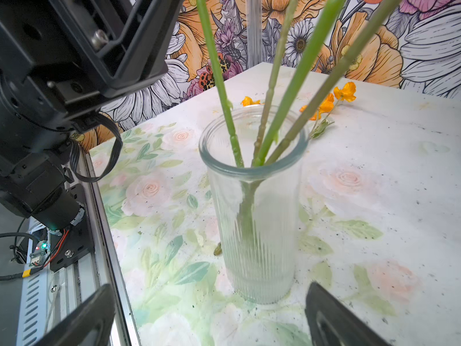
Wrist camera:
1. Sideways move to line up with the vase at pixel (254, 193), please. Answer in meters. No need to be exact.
Estimate: 0.03 meters right.
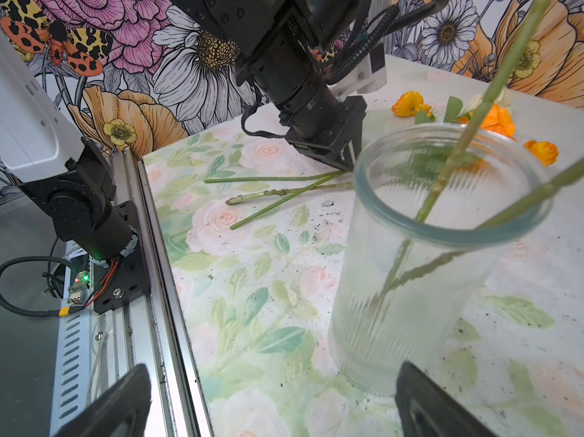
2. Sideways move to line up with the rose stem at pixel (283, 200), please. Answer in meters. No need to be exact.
Estimate: 0.02 meters right.
